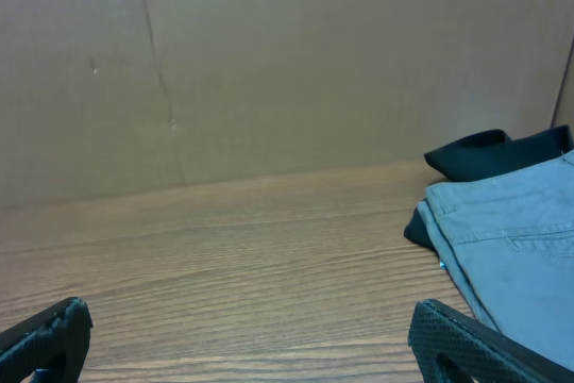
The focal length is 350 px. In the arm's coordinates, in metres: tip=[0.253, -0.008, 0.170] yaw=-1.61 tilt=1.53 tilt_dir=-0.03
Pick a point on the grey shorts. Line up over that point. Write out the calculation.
Grey shorts: at (509, 221)
Where the gripper would land: below the picture
Offset right in the picture ≈ 0.255 m
Offset up in the picture ≈ 0.238 m
Picture right, in the arm's axes = (cos(yaw), sin(yaw)) = (cos(-1.61), sin(-1.61)) = (-0.039, -0.999)
Picture up, in the arm's axes = (-sin(yaw), cos(yaw)) = (0.999, -0.039)
Move = offset right × picture right + offset up × picture up = 0.255 × (-0.039, -0.999) + 0.238 × (0.999, -0.039) = (0.228, -0.264) m
New position = tip + move = (0.253, -0.008) + (0.228, -0.264) = (0.481, -0.272) m
Length of the move = √(0.228² + (-0.264)²) = 0.349 m
Lined up before moving (within 0.02 m)? 0.349 ≥ 0.02, so no
